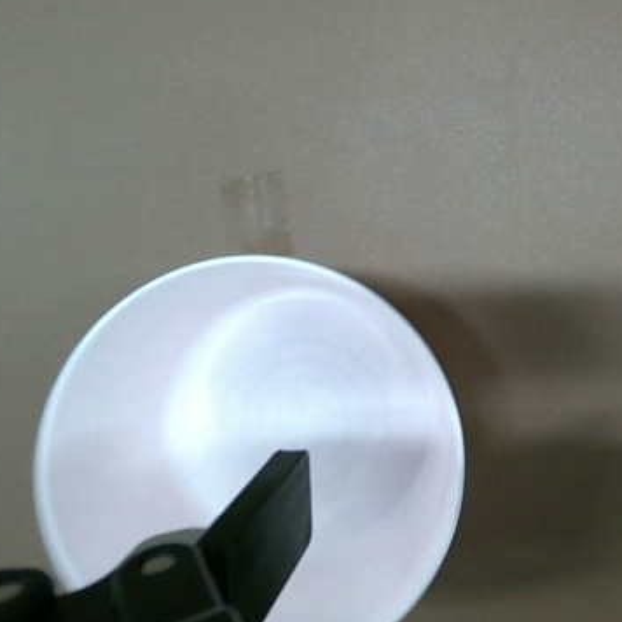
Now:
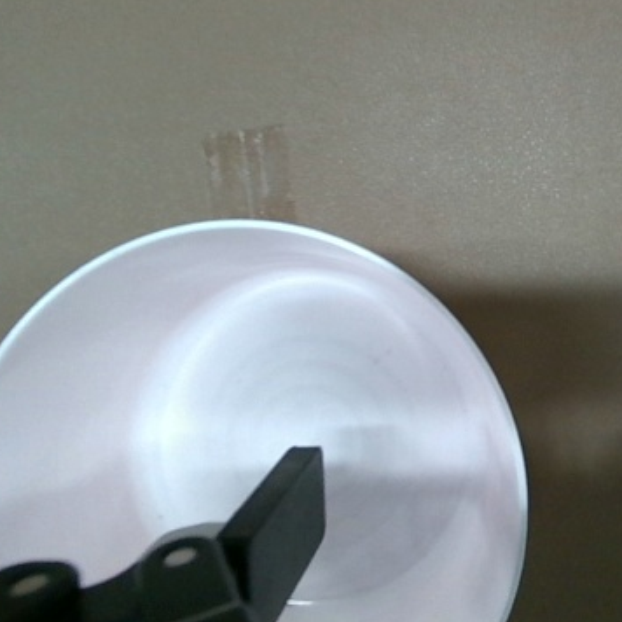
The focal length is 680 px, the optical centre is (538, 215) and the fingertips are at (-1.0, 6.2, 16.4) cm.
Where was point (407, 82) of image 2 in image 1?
[382, 139]
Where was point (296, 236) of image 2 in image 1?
[287, 266]
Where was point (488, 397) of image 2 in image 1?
[442, 389]
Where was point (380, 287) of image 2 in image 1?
[358, 302]
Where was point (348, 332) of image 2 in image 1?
[334, 336]
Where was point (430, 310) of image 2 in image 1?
[397, 321]
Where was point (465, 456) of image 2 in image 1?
[425, 433]
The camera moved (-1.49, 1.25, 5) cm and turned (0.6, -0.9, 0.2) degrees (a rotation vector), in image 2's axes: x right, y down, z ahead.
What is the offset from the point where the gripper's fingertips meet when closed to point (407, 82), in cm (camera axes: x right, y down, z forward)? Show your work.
In image 1: (382, 139)
Lens distortion: small
Without the rotation = (382, 139) rotated by (-0.6, 0.9, -0.2) degrees = (393, 147)
Shift in y = 147 - 82 = 65 px
Pixels from centre = 147 - 215 = -68 px
Depth = (focal length × move down - pixels from centre × move ahead) / shift = (680 × 1.25 - (-68) × 5) / 65 = (850 - (-340)) / 65 = 1190 / 65 = 18.3 cm
Right of the camera = (x - centre x) × depth / focal length = (407 - 538) × 18.3 / 680 = -3.5 cm
Down from the camera = (y - centre y) × depth / focal length = (82 - 215) × 18.3 / 680 = -3.6 cm
From the fingertips = (right, down, depth) - fingertips = (-3.5, -3.6, 18.3) - (-1.0, 6.2, 16.4) = (-2.5, -9.8, 1.9) cm
Would closing now pinch that exact spot? no
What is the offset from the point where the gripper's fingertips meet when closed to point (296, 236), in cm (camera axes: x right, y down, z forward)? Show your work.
In image 1: (287, 266)
Lens distortion: small
Without the rotation = (287, 266) rotated by (-0.6, 0.9, -0.2) degrees = (299, 274)
Shift in y = 274 - 236 = 38 px
Pixels from centre = 274 - 215 = 59 px
Depth = (focal length × move down - pixels from centre × move ahead) / shift = (680 × 1.25 - 59 × 5) / 38 = (850 - 295) / 38 = 555 / 38 = 14.6 cm
Right of the camera = (x - centre x) × depth / focal length = (296 - 538) × 14.6 / 680 = -5.2 cm
Down from the camera = (y - centre y) × depth / focal length = (236 - 215) × 14.6 / 680 = 0.5 cm
From the fingertips = (right, down, depth) - fingertips = (-5.2, 0.5, 14.6) - (-1.0, 6.2, 16.4) = (-4.2, -5.7, -1.8) cm
Would closing now pinch that exact spot? no
